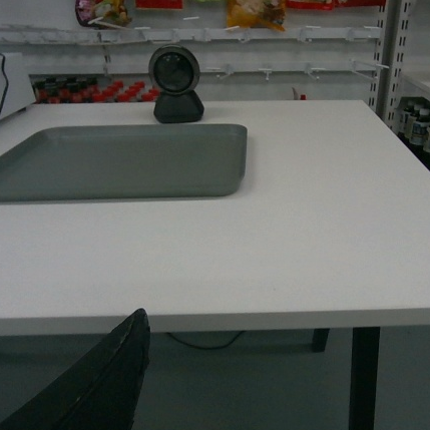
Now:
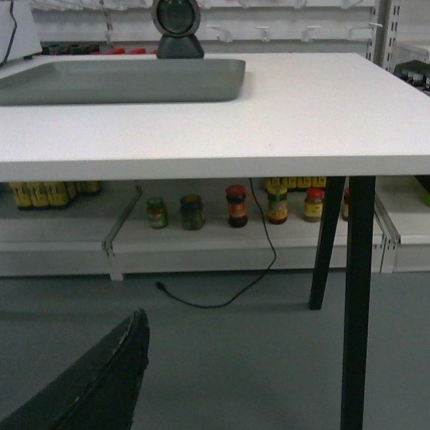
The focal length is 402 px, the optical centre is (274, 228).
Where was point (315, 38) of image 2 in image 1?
[318, 70]
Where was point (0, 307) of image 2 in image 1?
out of view
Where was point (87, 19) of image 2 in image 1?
[85, 51]
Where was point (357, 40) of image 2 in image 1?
[361, 71]
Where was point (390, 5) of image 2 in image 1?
[396, 37]
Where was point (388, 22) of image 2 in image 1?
[394, 54]
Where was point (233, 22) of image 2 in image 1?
[234, 54]
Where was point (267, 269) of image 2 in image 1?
hidden
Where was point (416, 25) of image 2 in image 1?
[422, 56]
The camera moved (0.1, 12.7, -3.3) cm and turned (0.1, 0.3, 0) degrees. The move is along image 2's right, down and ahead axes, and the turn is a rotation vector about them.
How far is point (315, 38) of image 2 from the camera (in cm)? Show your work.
Match in image 1: (318, 70)
Lens distortion: small
With the camera's turn undone = (318, 70) rotated by (-0.1, -0.3, 0) degrees = (316, 71)
Disparity in y = 71 − 38 = 33 px
Pixels from centre = 71 − 228 = -157 px
Depth = (focal length × move down − pixels from centre × move ahead) / disparity = (402 × 12.7 − (-157) × (-3.3)) / 33 = (5105.4 − 518.1) / 33 = 4587.3 / 33 = 139.0 cm
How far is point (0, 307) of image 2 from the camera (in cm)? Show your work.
Match in image 1: out of view, so can't triangulate
Depth ≈ 128.1 cm
